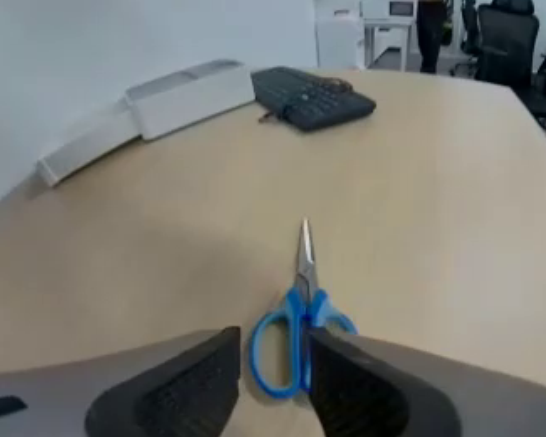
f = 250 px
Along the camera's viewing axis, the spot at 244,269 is 0.214 metres out.
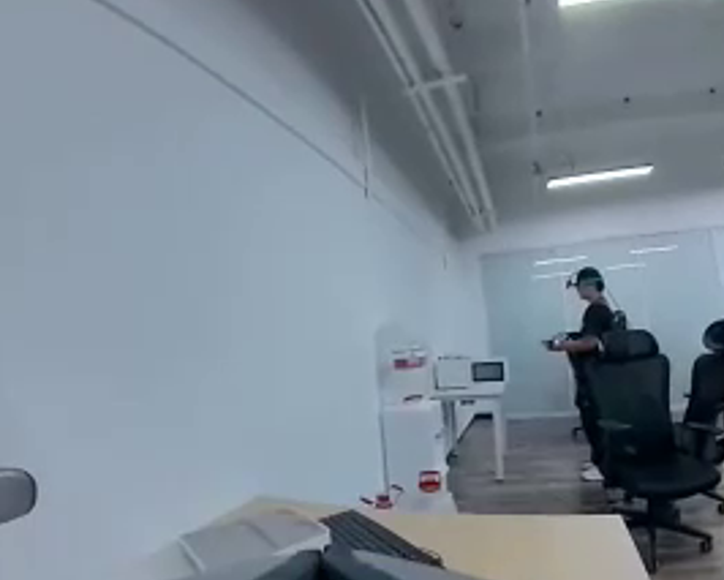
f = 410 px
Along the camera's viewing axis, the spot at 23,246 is 0.632 metres out.
